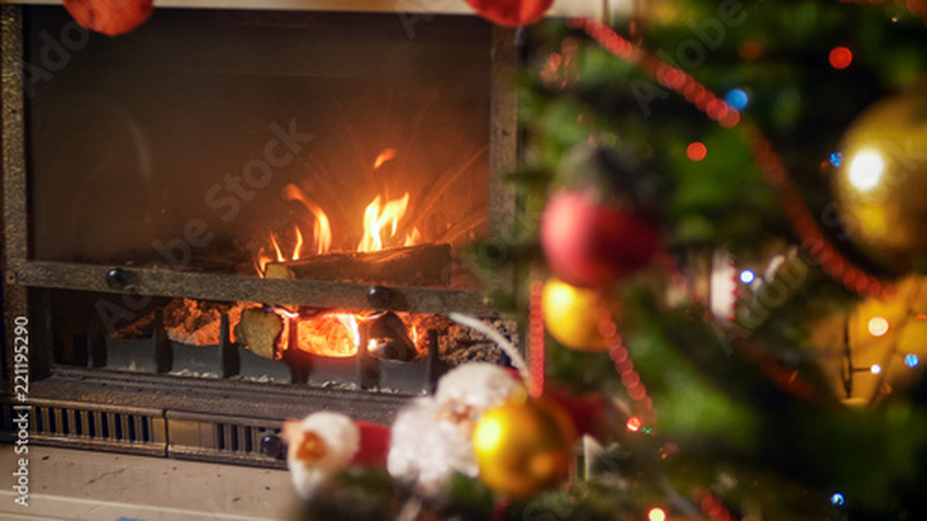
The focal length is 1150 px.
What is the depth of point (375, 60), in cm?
117.5
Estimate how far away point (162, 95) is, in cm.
125.1
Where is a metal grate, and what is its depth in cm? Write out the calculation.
Location: (225, 438)
Endpoints: (169, 432), (280, 445)
Apparent size = √((280 − 169)² + (445 − 432)²) = 112 px
True size ≈ 12.0 cm
Depth = focal length × true size ÷ apparent size = 1150 × 12.0 ÷ 112 = 123.2 cm
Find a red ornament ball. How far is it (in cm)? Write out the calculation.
Location: (594, 240)
Endpoints: (542, 228), (655, 251)
Apparent size = √((655 − 542)² + (251 − 228)²) = 115 px
True size ≈ 7.2 cm
Depth = focal length × true size ÷ apparent size = 1150 × 7.2 ÷ 115 = 72.0 cm
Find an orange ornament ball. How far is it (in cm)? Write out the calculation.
Location: (523, 447)
Endpoints: (481, 475), (568, 418)
Apparent size = √((568 − 481)² + (475 − 418)²) = 104 px
True size ≈ 6.9 cm
Depth = focal length × true size ÷ apparent size = 1150 × 6.9 ÷ 104 = 76.3 cm
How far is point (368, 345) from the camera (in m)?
1.210
